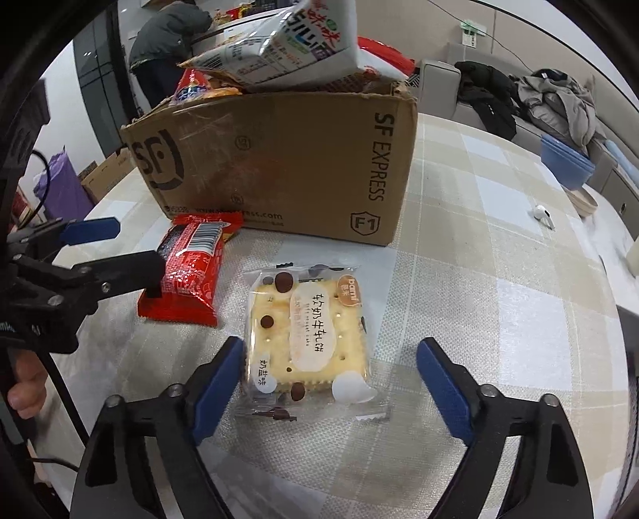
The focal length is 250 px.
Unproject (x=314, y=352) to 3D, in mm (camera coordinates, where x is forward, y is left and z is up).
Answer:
(105, 7, -33)

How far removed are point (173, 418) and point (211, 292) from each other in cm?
9.7

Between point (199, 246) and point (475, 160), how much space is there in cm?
34.7

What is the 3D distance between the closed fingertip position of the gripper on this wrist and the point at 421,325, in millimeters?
54

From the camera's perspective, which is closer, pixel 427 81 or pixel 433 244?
pixel 433 244

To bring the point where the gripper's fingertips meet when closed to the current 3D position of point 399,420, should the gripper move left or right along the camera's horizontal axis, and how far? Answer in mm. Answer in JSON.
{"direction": "right", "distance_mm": 34}

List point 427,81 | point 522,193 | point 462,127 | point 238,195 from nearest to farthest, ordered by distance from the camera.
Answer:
point 238,195 → point 522,193 → point 462,127 → point 427,81

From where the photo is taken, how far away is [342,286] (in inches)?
4.84

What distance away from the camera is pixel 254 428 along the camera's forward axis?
0.103 meters

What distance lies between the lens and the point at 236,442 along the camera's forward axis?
98 mm

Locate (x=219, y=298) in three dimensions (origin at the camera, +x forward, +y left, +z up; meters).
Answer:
(0.150, 0.072, -0.014)

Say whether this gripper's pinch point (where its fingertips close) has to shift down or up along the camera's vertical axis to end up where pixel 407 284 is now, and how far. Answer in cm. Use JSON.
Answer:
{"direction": "up", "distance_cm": 3.2}

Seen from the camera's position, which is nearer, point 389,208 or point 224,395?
point 224,395

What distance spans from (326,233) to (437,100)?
56.63 inches

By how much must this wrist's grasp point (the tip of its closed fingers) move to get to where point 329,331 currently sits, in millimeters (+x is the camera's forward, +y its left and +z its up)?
(-19, 1, 12)

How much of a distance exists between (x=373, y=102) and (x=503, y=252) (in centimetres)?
16.4

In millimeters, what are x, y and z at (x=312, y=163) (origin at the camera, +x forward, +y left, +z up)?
(125, 10, 62)

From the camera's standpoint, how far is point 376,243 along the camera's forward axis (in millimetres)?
170

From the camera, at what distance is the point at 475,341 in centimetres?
12.9

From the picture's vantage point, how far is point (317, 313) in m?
0.115

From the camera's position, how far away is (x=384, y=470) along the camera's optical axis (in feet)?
0.296

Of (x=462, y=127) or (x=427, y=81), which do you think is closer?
(x=462, y=127)

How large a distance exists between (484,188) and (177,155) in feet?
0.988

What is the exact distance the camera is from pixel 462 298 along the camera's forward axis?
147 millimetres

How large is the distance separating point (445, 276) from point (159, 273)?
0.608 ft

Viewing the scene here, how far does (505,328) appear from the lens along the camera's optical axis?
0.132 metres

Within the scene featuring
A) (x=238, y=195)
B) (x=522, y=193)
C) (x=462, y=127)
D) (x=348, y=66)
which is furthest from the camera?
(x=462, y=127)
